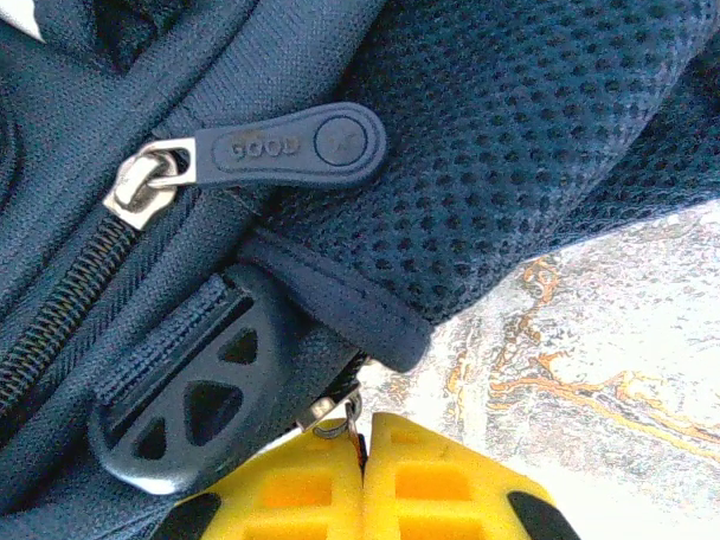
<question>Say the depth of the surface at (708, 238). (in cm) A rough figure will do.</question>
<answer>13 cm.</answer>
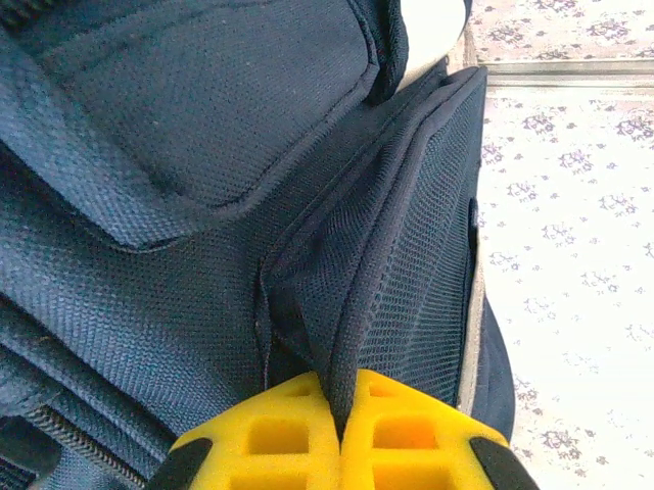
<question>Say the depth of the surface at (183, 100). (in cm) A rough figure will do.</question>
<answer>7 cm.</answer>
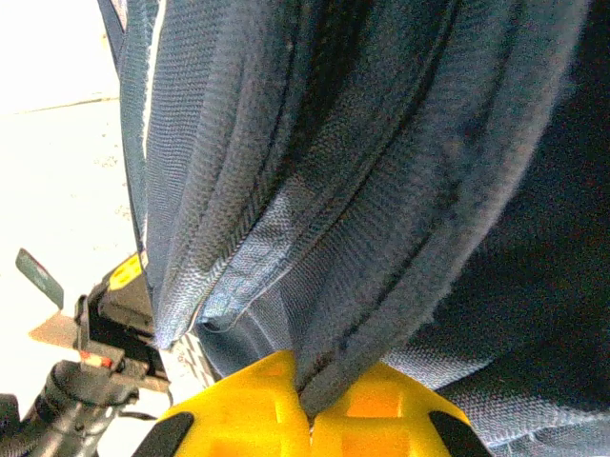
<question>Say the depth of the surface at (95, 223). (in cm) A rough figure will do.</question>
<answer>76 cm.</answer>
